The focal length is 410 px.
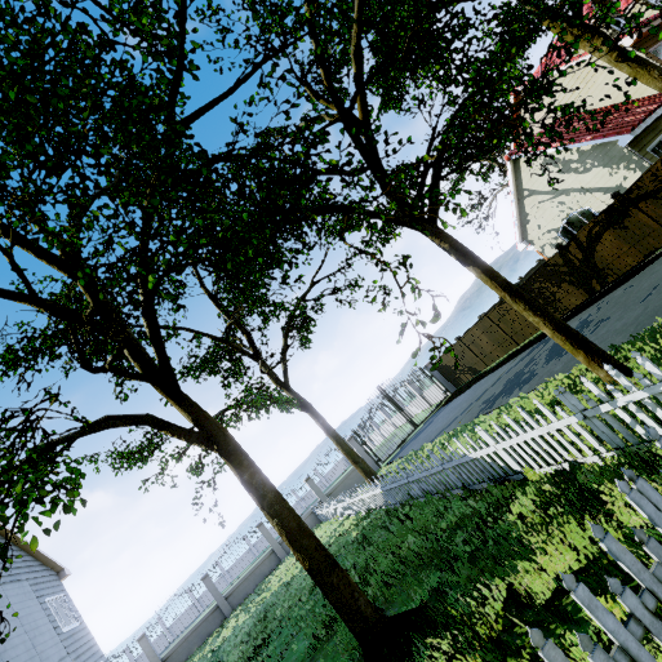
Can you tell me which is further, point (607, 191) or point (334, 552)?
point (607, 191)

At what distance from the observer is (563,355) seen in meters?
12.8

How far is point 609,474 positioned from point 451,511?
13.4 feet

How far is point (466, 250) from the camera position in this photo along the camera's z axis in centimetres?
787

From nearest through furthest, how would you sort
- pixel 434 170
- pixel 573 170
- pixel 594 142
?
pixel 434 170 → pixel 594 142 → pixel 573 170

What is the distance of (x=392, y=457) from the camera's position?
2419 cm

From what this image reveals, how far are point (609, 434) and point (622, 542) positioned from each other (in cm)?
175

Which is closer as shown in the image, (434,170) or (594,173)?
(434,170)

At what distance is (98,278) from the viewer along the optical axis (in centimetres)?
815

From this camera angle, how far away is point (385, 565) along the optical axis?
27.1 feet

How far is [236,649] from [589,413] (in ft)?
40.5

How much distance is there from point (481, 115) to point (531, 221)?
17.5 metres

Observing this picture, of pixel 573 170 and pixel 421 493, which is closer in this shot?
pixel 421 493

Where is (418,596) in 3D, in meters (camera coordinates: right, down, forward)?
(1.24, 3.82, 6.15)

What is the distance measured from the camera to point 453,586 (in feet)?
19.3

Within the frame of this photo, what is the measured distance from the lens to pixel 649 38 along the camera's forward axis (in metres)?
19.2

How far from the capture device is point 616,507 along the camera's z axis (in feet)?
14.3

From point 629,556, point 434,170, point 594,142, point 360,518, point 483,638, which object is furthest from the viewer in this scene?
point 594,142

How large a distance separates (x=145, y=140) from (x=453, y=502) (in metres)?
7.96

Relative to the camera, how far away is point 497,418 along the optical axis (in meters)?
11.8

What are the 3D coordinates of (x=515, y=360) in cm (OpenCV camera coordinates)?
(808, 128, 1878)

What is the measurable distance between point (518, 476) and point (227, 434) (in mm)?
4826

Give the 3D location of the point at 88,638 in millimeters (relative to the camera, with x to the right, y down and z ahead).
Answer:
(-9709, 12210, 16352)
